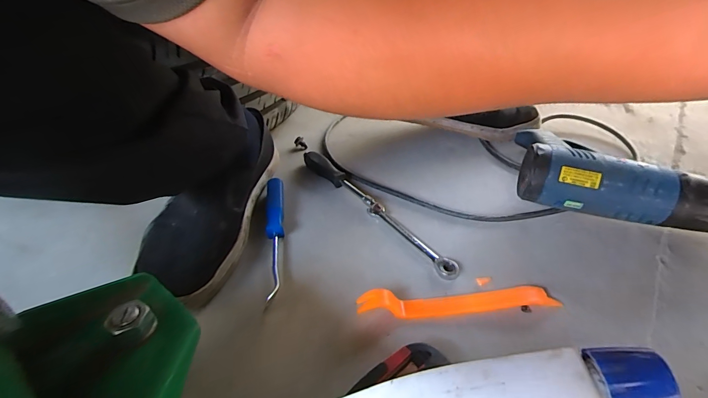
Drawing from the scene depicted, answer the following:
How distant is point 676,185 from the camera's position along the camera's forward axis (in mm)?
388

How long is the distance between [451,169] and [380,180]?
0.115 m

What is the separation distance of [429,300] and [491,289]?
67mm

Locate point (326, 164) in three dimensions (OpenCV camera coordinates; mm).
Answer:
(-40, -50, 521)

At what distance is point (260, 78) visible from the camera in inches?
8.33

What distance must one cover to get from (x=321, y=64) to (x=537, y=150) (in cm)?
33.1

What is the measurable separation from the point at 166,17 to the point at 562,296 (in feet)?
1.303

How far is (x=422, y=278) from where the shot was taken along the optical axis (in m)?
0.385

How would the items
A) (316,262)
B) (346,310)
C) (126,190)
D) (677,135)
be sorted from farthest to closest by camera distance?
(677,135) > (316,262) > (346,310) > (126,190)

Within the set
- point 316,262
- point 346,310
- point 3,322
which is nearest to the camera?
point 3,322

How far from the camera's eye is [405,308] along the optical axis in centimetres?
34.7

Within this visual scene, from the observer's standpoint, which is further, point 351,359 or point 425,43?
point 351,359

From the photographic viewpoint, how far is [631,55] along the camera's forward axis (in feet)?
0.455

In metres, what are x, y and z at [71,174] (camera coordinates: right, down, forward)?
(-0.187, -0.016, 0.238)

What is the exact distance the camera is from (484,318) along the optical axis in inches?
13.63

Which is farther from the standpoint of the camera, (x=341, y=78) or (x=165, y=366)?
(x=165, y=366)

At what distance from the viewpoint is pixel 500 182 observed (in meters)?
0.512

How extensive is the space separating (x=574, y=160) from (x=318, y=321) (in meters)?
0.337

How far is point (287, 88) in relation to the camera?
0.690 feet

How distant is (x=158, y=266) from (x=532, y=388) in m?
0.363

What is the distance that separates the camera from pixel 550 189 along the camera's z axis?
1.367 ft

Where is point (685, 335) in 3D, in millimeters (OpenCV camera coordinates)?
(300, 124, 326)

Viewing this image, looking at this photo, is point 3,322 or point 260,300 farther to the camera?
point 260,300
